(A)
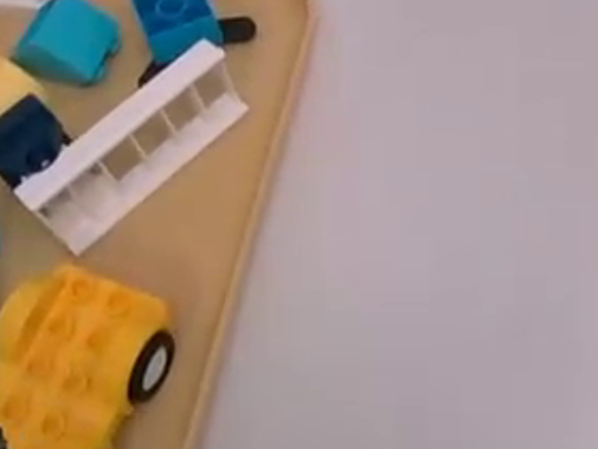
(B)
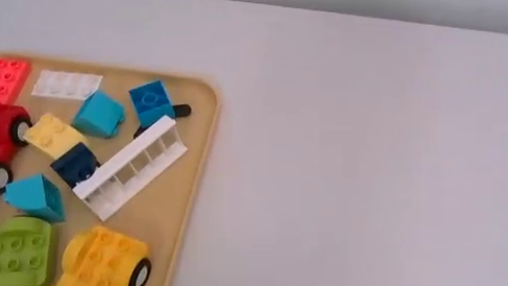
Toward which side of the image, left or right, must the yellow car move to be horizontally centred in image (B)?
right
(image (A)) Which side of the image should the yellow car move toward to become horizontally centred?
right
